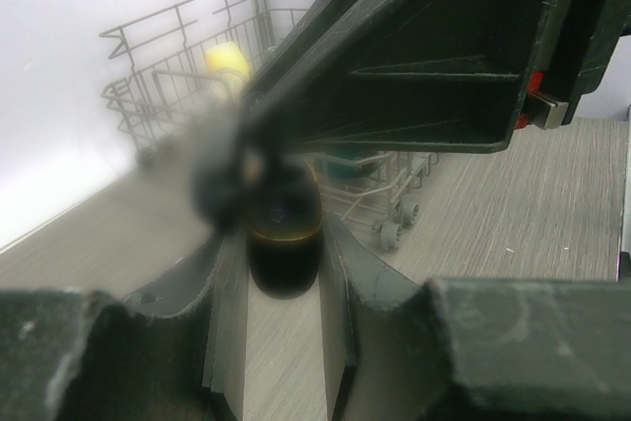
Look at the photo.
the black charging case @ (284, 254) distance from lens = 4 inches.
